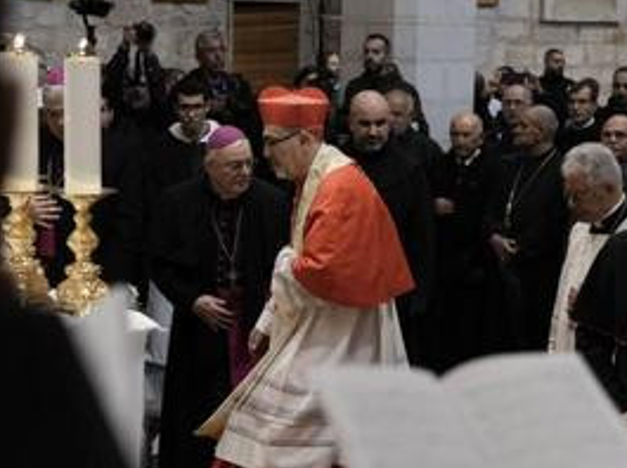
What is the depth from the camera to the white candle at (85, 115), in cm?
361.1
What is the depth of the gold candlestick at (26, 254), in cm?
381.4
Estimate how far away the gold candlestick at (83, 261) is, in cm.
396.1
